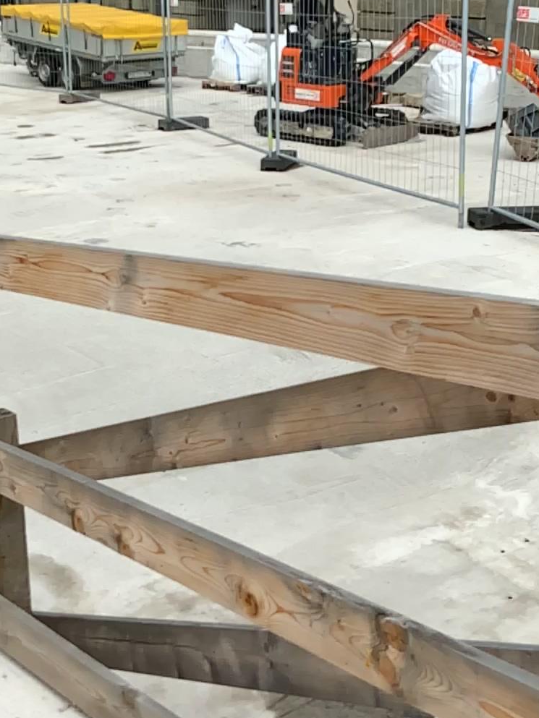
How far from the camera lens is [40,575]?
4253 mm

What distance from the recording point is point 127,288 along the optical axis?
2.13m

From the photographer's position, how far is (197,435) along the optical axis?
2.36 m

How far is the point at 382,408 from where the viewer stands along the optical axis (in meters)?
1.92

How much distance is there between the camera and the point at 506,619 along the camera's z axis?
4.07 m

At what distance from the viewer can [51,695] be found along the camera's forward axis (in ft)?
8.93

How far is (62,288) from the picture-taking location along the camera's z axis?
233 cm

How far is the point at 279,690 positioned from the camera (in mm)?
3633

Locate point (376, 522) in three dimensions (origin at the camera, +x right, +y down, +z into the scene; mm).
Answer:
(429, 650, 4671)

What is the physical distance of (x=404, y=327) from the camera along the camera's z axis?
161cm

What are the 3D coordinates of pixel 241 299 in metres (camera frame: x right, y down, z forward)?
(-0.05, -0.10, 1.89)

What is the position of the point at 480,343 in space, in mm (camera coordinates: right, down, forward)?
(275, -21, 1512)
